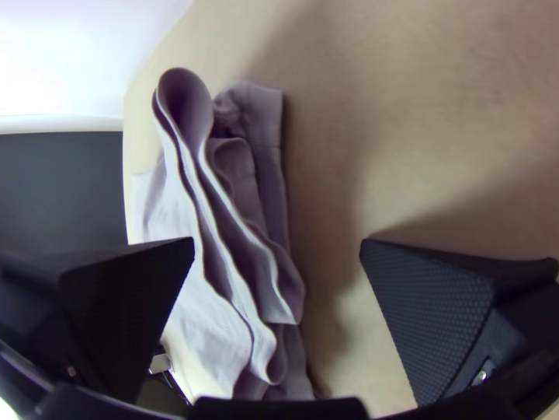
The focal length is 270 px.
Let me know the depth of the shirt @ (218, 225). Give it in mm. Tell me briefly.
122 mm from the camera.
Tell me the distance from the viewpoint to the point at (116, 126). Give it in mm. Tell me briefly.
Approximately 1223 mm.
What is the depth value of the point at (498, 117)? Give it in mm. Tell me briefly.
Approximately 65 mm.
How far into the scene is the point at (334, 113), counting from the camera? Give it in mm. Tell me briefly.
Roughly 121 mm from the viewpoint.
Give the 3D distance separating the shirt @ (218, 225) and the point at (302, 102). Give it in mm. Tell me briefly.
Close to 78 mm.
Camera-to-point at (237, 98) range? Give it in mm. Tell me briefly.
About 141 mm from the camera.
how far away is the point at (279, 137) from the camera in this shot
Give it in mm. Tell me briefly.
Roughly 143 mm from the viewpoint.
